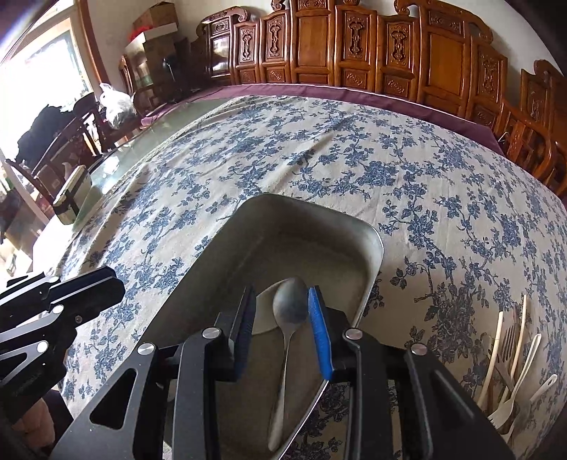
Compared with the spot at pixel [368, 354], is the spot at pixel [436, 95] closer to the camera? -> No
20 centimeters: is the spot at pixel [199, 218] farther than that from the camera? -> Yes
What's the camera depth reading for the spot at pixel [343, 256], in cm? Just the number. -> 19.2
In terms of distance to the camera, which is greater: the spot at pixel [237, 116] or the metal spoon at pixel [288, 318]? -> spot at pixel [237, 116]
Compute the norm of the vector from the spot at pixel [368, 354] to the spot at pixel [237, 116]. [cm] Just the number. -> 54.4
